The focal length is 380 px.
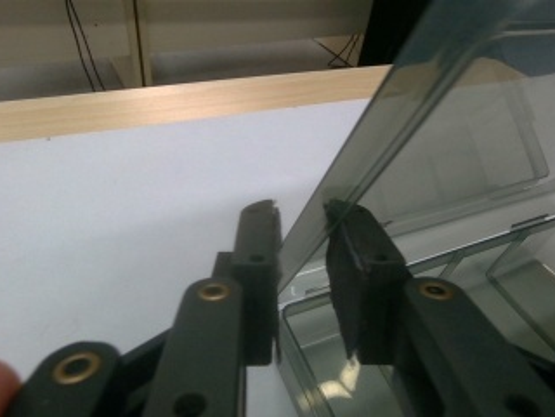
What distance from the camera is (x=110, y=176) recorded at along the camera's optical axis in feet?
0.809

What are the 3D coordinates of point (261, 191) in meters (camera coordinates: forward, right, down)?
(0.257, -0.012, -0.011)

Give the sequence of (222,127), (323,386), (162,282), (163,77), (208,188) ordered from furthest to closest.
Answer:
(163,77), (222,127), (208,188), (162,282), (323,386)

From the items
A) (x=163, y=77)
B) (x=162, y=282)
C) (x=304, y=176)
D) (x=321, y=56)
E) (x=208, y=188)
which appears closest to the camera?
(x=162, y=282)

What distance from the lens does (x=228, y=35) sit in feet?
4.874

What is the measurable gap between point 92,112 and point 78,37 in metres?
1.094

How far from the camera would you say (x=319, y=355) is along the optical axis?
7.06 inches

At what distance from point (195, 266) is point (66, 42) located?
1306mm

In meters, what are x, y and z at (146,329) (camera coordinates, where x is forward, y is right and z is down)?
(0.176, -0.062, 0.057)

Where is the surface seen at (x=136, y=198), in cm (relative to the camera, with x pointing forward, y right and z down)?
(23.6, -9.0, -0.6)

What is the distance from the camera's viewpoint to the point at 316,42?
2.093 metres

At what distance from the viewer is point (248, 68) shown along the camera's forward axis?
183.8 centimetres

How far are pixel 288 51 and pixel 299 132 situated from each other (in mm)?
1872

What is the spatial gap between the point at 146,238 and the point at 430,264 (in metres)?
0.154

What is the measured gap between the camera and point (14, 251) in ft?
0.642

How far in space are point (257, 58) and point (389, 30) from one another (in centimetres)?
82.7

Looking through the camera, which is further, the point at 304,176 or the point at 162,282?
the point at 304,176

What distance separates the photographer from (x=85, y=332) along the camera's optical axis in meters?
0.171

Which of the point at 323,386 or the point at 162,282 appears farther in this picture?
the point at 162,282

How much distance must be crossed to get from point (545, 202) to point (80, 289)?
0.252 m

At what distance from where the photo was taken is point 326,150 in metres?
0.304

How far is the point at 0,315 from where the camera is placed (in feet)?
0.560

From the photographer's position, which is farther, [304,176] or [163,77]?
[163,77]
